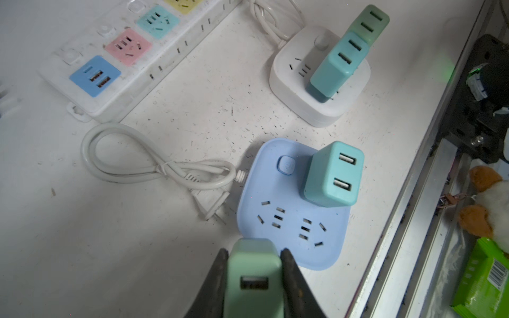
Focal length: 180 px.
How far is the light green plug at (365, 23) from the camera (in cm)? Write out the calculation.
Real size ≈ 2.5 cm
Edges: (357, 17), (380, 34)
Size in the image = √((380 − 357)² + (34 − 17)²) = 29 px
Depth = focal length × real size / size in the image = 180 × 2.5 / 29 = 15.5 cm
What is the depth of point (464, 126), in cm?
22.6
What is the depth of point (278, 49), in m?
0.240
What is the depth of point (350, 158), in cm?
12.9
